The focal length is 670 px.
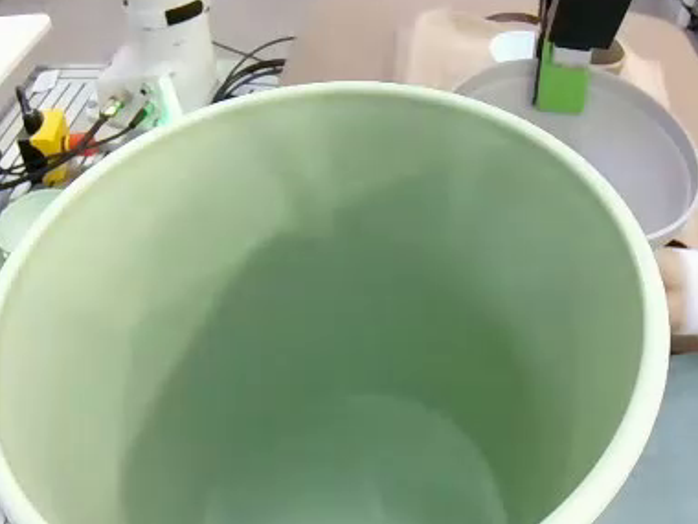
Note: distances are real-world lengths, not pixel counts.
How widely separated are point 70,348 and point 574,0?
0.20 m

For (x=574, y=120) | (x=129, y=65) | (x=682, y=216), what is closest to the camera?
(x=682, y=216)

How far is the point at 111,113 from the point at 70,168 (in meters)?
0.10

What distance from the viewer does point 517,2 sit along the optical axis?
959 millimetres

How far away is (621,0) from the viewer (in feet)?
0.69

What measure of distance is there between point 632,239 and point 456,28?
848 millimetres

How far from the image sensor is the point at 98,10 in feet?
9.28

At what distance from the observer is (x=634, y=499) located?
1.449 ft

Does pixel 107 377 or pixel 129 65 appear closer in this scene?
pixel 107 377

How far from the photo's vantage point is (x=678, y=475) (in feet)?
1.48

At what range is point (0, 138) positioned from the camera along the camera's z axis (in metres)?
0.90

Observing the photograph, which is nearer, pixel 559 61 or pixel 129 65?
pixel 559 61

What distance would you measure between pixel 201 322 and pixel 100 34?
2936 millimetres

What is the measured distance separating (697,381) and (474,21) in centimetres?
57.9

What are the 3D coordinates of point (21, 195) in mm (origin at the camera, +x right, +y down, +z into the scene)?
(-458, -99, 854)

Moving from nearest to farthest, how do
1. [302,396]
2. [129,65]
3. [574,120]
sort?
1. [302,396]
2. [574,120]
3. [129,65]

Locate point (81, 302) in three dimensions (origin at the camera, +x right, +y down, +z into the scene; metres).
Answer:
(-0.045, 0.006, 0.107)

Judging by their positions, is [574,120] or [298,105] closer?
[298,105]

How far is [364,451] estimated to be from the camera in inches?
6.46

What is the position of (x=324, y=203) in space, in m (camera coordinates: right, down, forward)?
(-0.005, -0.011, 0.129)

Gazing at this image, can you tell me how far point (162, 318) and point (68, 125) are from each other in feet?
3.11

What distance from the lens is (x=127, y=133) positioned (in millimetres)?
935

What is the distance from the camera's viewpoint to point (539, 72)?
0.29 metres
